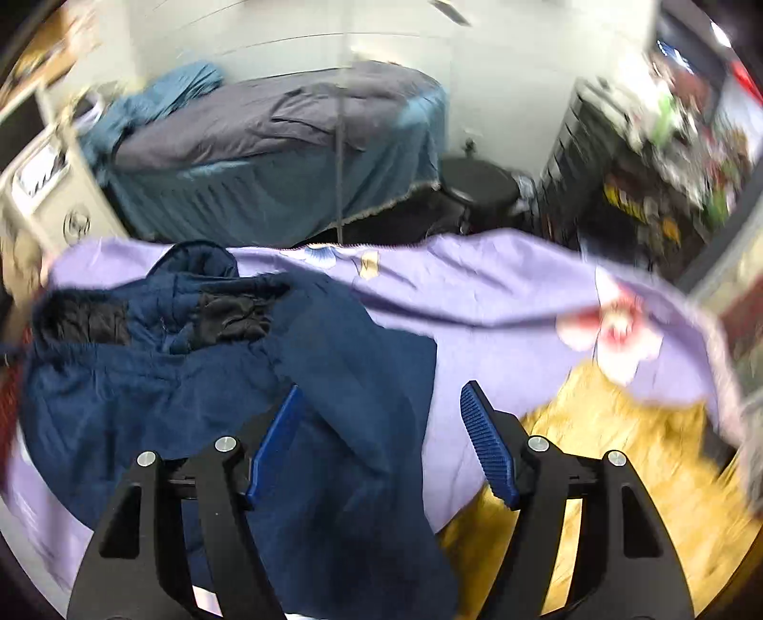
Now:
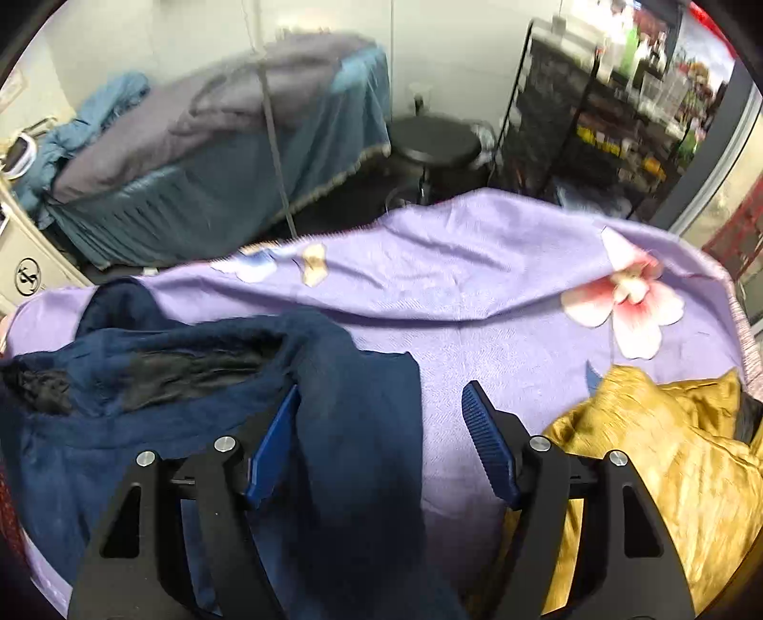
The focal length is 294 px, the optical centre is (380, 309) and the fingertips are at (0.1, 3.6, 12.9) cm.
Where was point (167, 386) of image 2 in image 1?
[234, 323]
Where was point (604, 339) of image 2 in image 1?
[588, 359]
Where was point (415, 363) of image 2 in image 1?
[435, 345]
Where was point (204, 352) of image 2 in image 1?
[270, 297]
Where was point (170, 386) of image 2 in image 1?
[237, 323]
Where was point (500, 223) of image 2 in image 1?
[517, 257]
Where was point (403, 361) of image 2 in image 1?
[428, 343]
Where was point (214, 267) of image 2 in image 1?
[282, 253]
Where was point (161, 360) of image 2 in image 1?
[229, 301]
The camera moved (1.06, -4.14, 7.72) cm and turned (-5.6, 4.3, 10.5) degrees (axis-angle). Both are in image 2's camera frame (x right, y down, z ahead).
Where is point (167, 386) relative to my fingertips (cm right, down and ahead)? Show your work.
Match in image 1: (234, 323)
Lens distortion: too large to triangulate
Depth by eye ≈ 16.0 cm
Right of the camera ≈ -14.8 cm
Down from the camera ≈ 5.3 cm
Offset = (right, down, depth) − fingertips = (-14.8, 5.3, 16.0) − (0.1, 3.6, 12.9) = (-14.9, 1.7, 3.1) cm
Between the fingers? no
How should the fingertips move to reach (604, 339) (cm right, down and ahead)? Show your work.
Match in image 1: (588, 359)
Lens distortion: significant, but it mostly cancels in the depth
Without the rotation = (588, 359) rotated by (5.6, -4.3, -10.5) degrees = (558, 294)
Parallax in x = 558 − 604 = -46 px
Pixels from centre = 558 − 380 = 178 px
Depth = (focal length × move right − pixels from centre × move ahead) ÷ parallax = (294 × 1.06 − 178 × 7.72) ÷ (-46) = (311.64 − 1374.16) ÷ (-46) = -1062.52 ÷ (-46) = 23.1 cm
Right of the camera ≈ 22.6 cm
Down from the camera ≈ 3.0 cm
Offset = (right, down, depth) − fingertips = (22.6, 3.0, 23.1) − (0.1, 3.6, 12.9) = (22.5, -0.6, 10.2) cm
Between the fingers? no
